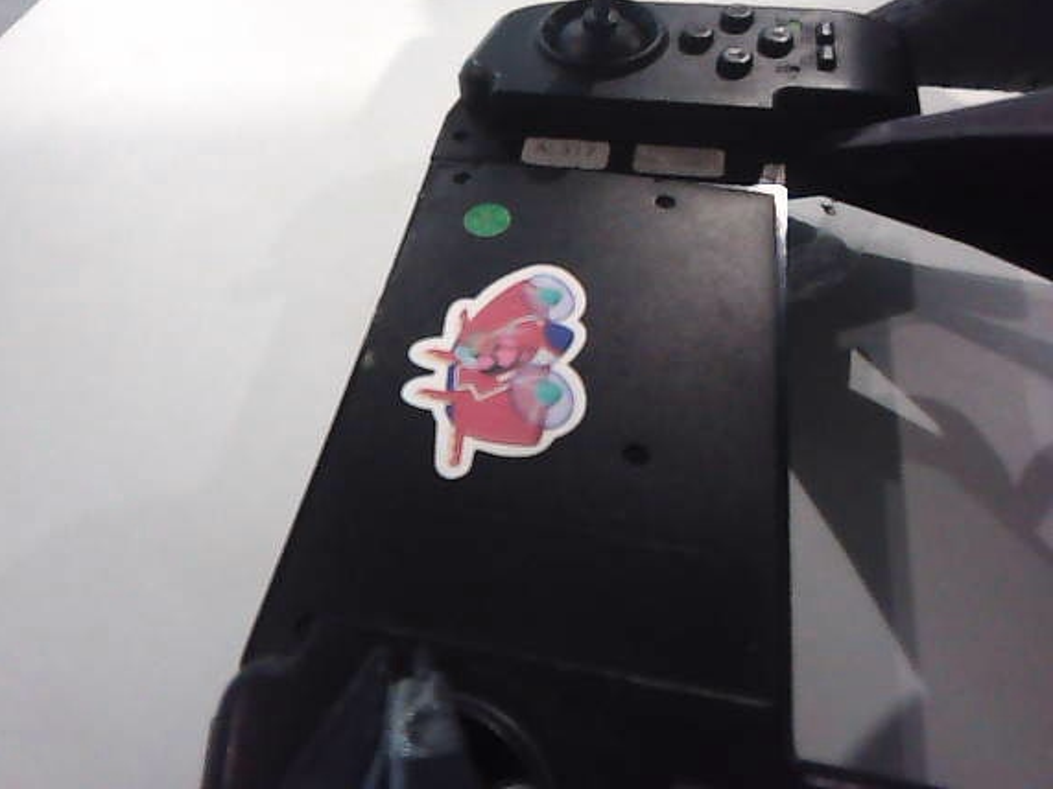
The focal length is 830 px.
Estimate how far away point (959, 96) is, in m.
0.272
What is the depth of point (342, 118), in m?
0.244
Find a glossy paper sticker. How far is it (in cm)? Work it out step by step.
Pixel: (502, 391)
Endpoints: (427, 409), (585, 334)
Size in the image = sqrt((585 - 427)^2 + (409 - 334)^2) = 175 px
Actual size ≈ 3.5 cm
Depth = focal length * actual size / size in the image = 830 * 3.5 / 175 = 16.6 cm
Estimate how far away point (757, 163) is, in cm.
18.9
